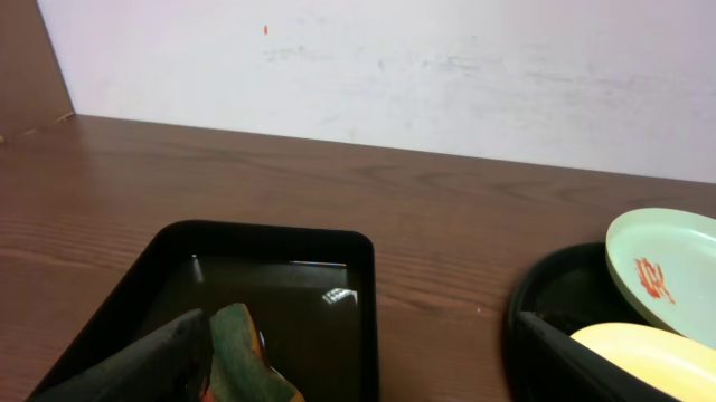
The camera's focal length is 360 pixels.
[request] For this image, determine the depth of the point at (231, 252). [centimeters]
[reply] about 34.0 cm
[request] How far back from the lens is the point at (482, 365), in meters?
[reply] about 0.273 m
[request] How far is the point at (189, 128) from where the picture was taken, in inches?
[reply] about 24.1 in
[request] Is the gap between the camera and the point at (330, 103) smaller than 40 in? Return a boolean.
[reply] true
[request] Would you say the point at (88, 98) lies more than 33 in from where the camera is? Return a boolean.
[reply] false
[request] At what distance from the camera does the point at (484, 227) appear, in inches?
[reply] about 17.0 in
